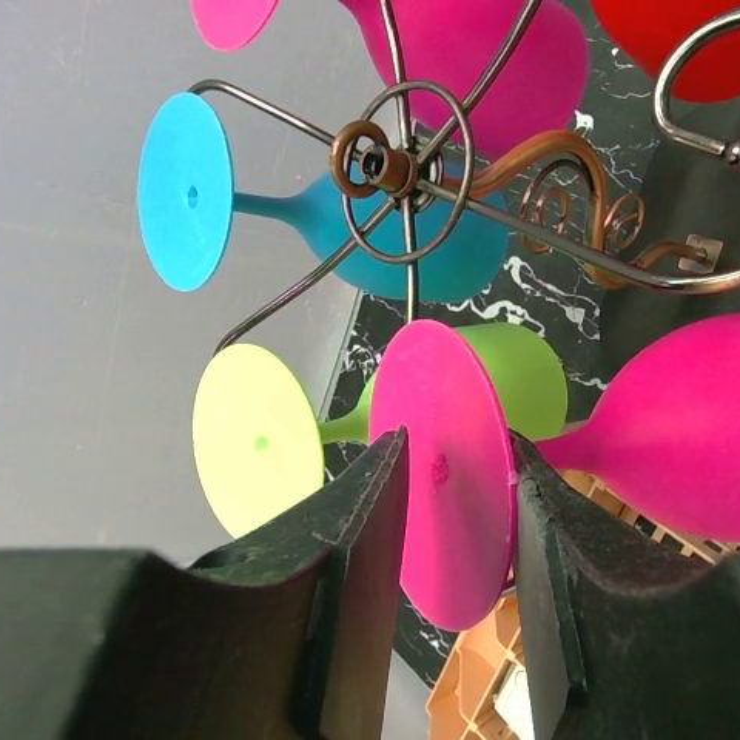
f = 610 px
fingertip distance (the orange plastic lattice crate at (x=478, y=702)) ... 408 mm
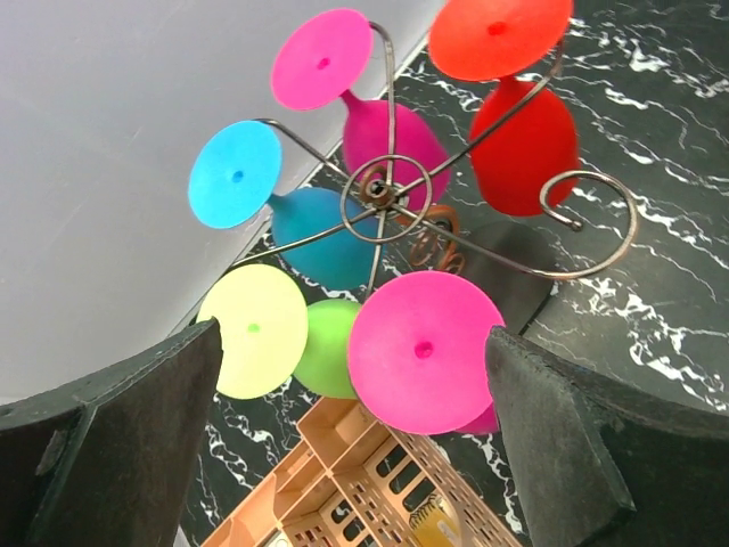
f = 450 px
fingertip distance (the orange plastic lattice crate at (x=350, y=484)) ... 387 mm
